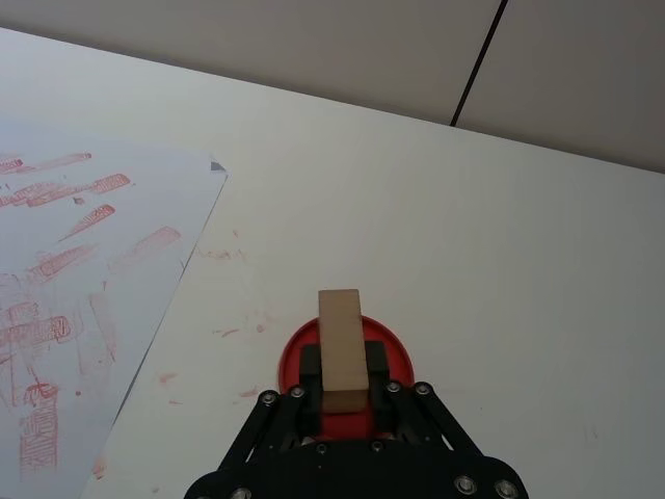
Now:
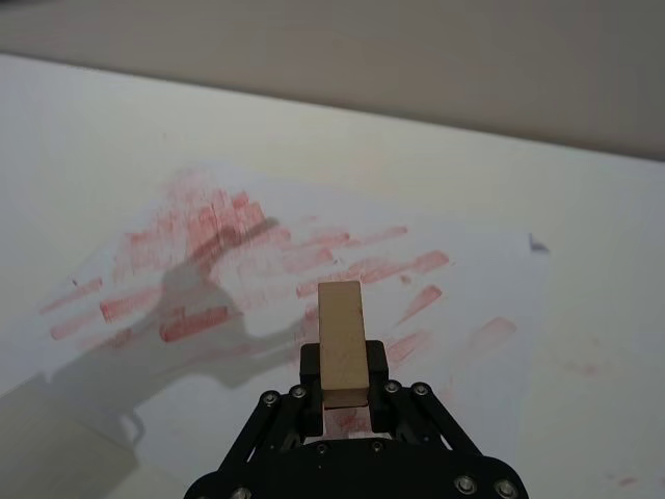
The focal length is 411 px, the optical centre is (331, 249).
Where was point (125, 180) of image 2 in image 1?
out of view
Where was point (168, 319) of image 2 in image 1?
out of view
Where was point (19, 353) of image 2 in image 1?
out of view
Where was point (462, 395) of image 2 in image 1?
[113, 296]
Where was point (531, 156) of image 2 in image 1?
[230, 93]
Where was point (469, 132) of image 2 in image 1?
[177, 70]
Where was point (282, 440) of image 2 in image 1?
on the gripper
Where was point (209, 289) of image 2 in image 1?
out of view
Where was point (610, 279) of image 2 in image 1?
[272, 190]
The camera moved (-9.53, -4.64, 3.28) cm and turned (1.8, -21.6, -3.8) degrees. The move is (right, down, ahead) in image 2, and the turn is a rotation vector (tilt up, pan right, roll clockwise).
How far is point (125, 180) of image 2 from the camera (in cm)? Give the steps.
In image 1: out of view, so can't triangulate
Estimated depth ~ 34.5 cm
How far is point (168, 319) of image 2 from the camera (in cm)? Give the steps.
In image 1: out of view, so can't triangulate
Estimated depth ~ 25.7 cm
